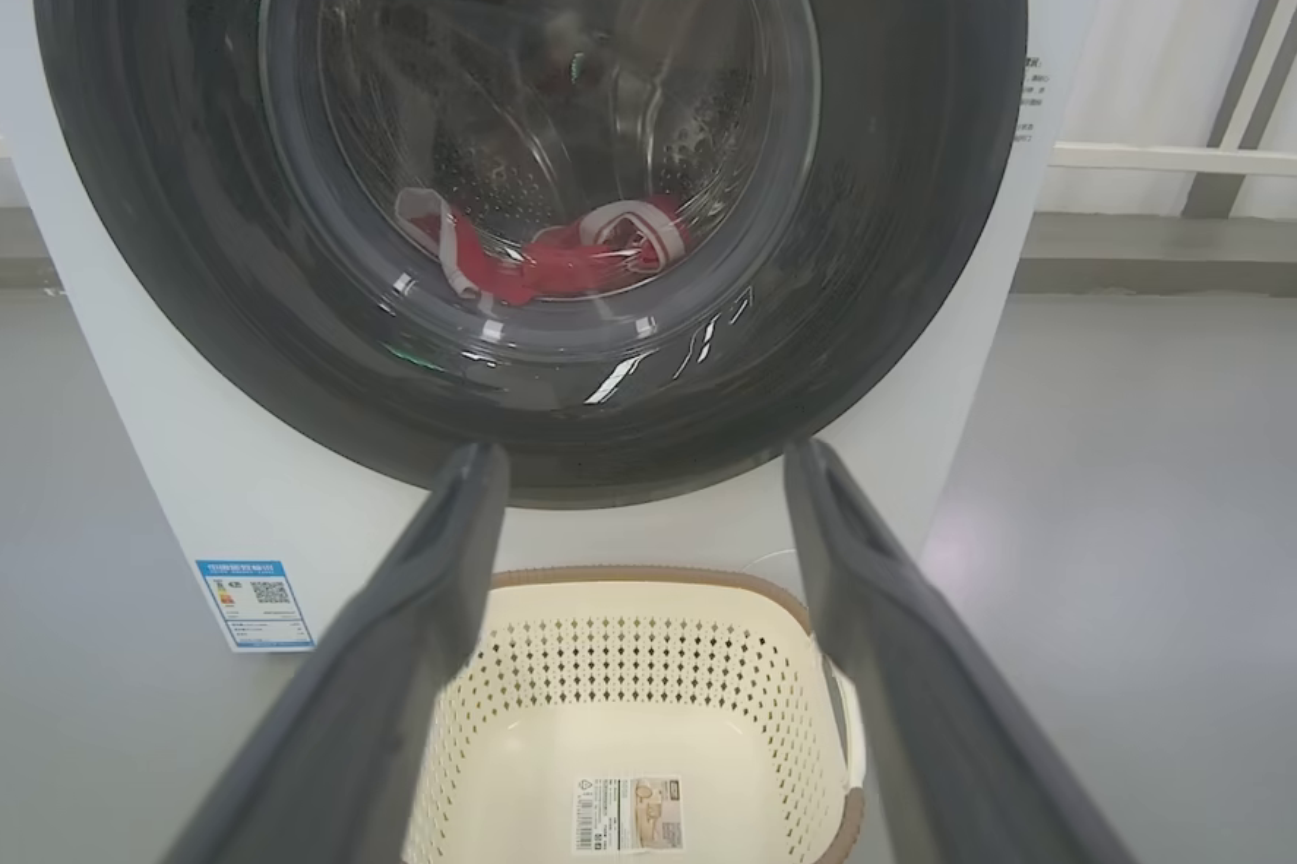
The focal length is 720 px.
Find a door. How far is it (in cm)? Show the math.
Location: (148, 202)
Edge pixels: (78, 171), (1000, 171)
Size in pixels = 1000 - 78 = 922 px
True size ≈ 48.3 cm
Depth = focal length * true size / size in pixels = 720 * 48.3 / 922 = 37.7 cm
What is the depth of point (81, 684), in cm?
61.9
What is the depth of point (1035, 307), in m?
1.31
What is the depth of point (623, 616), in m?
0.57
